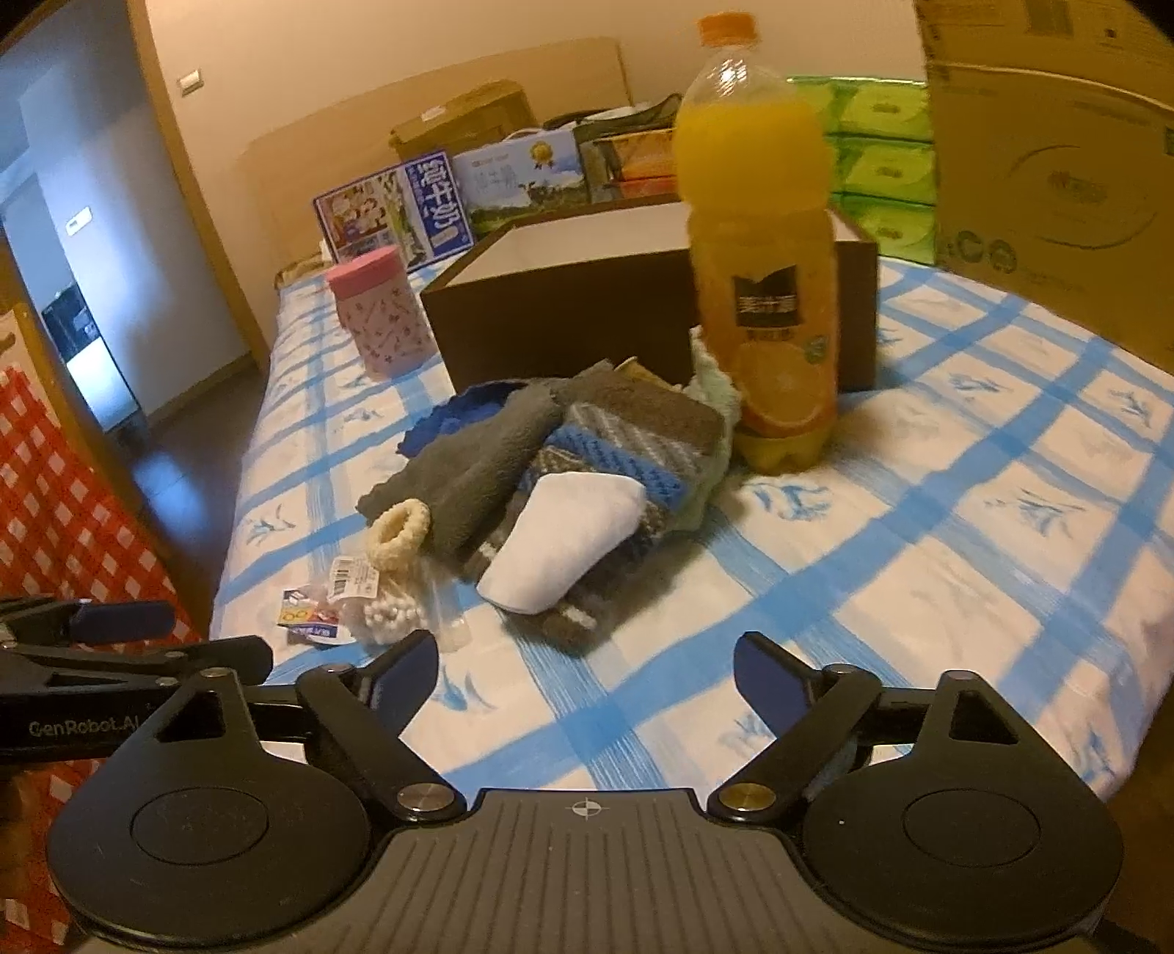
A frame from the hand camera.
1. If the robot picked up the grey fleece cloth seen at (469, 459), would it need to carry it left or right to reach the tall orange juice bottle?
right
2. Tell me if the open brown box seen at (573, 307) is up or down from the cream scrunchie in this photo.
up
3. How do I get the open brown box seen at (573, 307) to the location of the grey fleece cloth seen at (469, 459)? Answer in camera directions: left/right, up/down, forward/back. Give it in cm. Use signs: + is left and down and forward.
+6.2, +11.5, -4.9
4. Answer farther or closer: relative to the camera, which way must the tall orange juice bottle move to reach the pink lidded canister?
farther
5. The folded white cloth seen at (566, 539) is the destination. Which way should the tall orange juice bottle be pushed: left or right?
left
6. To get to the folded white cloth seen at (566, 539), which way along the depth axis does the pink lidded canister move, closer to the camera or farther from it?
closer
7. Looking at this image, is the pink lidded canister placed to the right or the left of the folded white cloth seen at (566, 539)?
left
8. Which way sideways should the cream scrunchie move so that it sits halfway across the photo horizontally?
right
